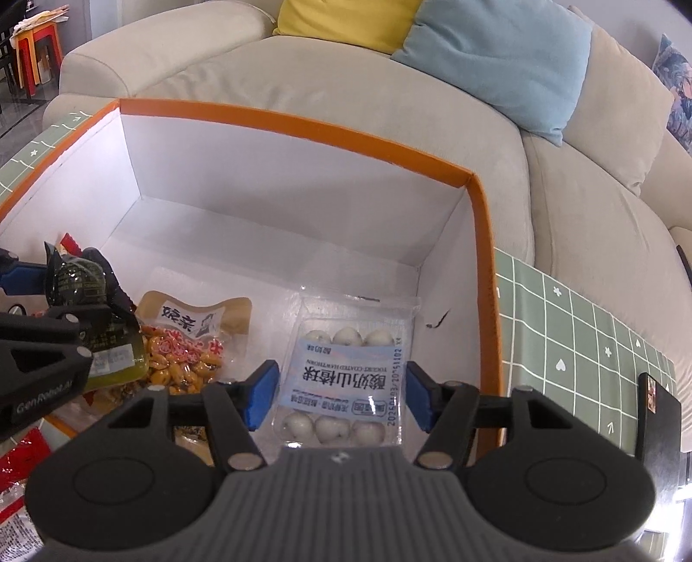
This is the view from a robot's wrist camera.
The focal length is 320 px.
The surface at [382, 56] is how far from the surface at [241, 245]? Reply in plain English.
64.0 cm or so.
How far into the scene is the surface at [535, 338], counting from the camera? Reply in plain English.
Depth: 27.5 cm.
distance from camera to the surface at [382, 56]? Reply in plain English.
It's 60.5 cm away.
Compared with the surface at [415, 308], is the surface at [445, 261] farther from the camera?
no
